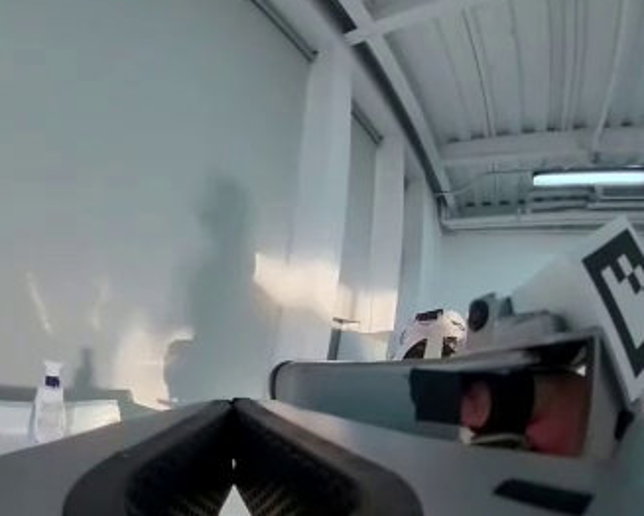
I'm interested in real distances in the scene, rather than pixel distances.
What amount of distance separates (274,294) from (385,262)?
4.067ft

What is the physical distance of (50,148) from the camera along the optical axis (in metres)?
0.490

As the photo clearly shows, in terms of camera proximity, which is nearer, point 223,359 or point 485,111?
point 223,359

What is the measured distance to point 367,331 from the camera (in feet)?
7.310

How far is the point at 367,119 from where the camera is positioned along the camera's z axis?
7.717 ft

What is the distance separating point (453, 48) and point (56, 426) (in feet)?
9.367

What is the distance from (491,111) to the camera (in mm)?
2570

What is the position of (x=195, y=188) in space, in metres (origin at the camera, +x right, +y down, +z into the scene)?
(-0.406, -0.237, 0.904)

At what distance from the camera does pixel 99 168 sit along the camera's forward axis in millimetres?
610

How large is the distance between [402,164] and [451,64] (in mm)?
887

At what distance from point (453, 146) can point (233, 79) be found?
106.40 inches

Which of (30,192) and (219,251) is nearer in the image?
(30,192)

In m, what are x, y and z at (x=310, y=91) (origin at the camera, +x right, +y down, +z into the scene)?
(-0.029, -0.941, 1.589)

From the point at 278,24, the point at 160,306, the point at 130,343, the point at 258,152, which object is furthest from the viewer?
the point at 278,24

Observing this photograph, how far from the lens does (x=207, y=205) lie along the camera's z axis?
95.1 centimetres

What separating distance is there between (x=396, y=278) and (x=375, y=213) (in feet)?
1.747

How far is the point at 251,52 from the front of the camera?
118.3 centimetres

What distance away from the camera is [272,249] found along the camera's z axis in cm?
127.6

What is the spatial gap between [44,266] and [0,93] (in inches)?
17.39

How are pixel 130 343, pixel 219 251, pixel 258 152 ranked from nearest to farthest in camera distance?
pixel 130 343 < pixel 219 251 < pixel 258 152

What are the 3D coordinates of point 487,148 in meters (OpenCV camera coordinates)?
(1.712, -1.076, 2.928)

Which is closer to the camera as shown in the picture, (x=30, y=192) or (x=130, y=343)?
(x=30, y=192)

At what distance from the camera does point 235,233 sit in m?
1.070
